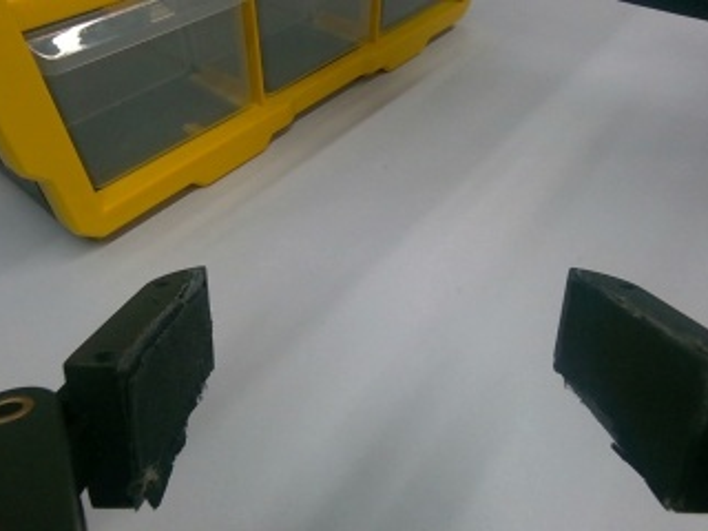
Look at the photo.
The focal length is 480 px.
Which of these two is further from the camera: pixel (675, 368), pixel (394, 428)?
pixel (394, 428)
Pixel (494, 206) from pixel (432, 136), distance, in centimeters? Leave out the unit.
7.7
Along the viewing direction, how far away is pixel (421, 49), in centimeters? Leave out the unit.
41.3
At what distance from the camera does pixel (432, 136) appear, in centimeters? Leave out the unit.
33.8
depth from camera for pixel (636, 91)
In centimeters, please. Leave out the unit.
39.2
Which of these is closer to the viewer: pixel (450, 461) or pixel (494, 206)?
pixel (450, 461)
How much distance lies between pixel (636, 91) and pixel (394, 428), point to point, in centimeters? Leave out the unit.
35.4
